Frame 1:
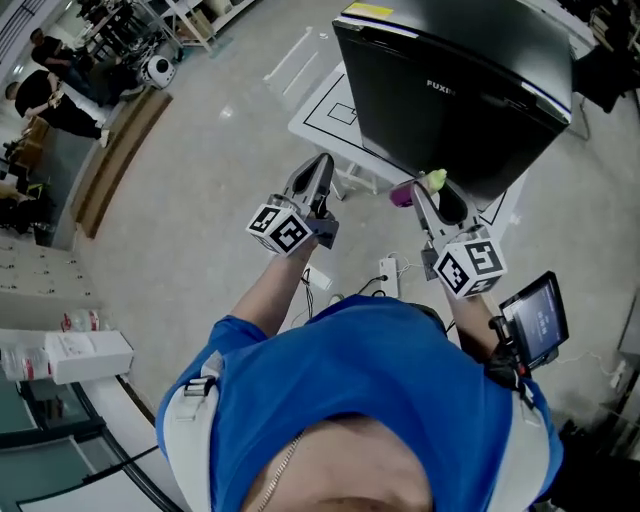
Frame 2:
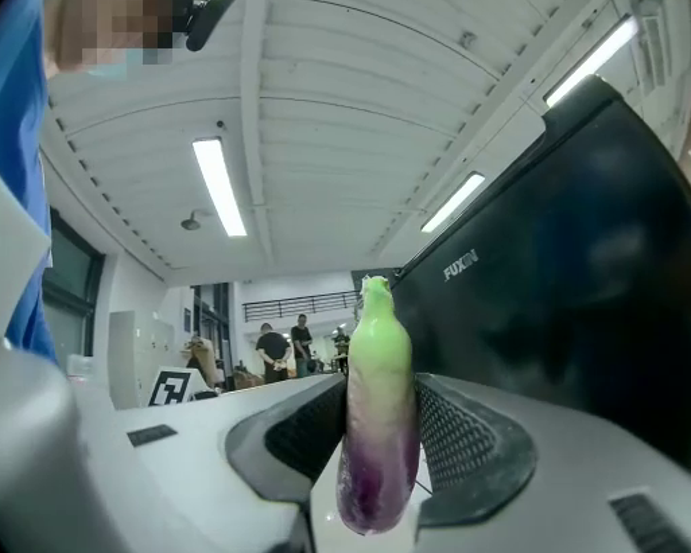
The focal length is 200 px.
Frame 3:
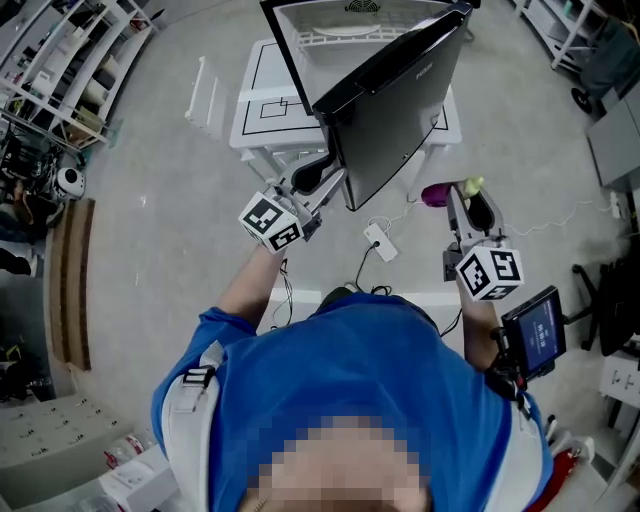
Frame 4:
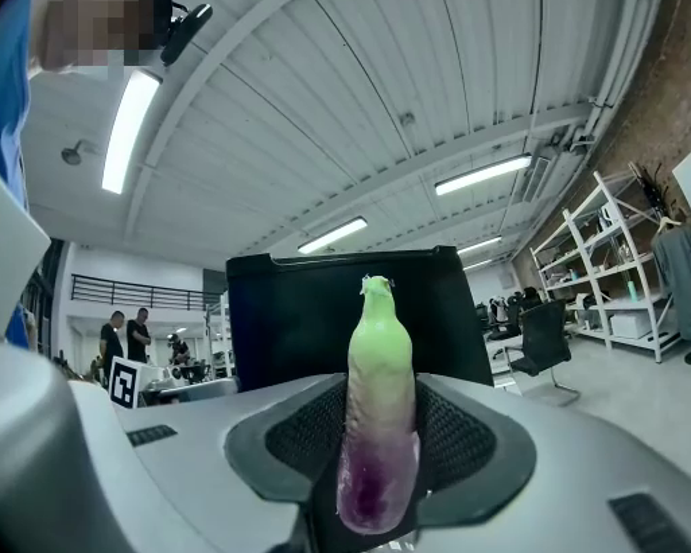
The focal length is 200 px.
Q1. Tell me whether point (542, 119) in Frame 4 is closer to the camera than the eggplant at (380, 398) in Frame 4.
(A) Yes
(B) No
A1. B

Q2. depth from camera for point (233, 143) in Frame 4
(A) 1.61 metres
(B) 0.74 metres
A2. A

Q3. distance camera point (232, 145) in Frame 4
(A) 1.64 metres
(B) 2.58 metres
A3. A

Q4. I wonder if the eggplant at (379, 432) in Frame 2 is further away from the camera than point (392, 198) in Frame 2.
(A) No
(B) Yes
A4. A

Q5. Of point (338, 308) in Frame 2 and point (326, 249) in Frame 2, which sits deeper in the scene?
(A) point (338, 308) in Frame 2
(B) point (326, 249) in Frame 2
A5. A

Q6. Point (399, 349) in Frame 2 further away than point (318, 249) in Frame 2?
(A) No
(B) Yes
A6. A

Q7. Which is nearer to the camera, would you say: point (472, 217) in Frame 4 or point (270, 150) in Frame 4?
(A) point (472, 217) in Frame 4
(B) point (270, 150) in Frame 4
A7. B

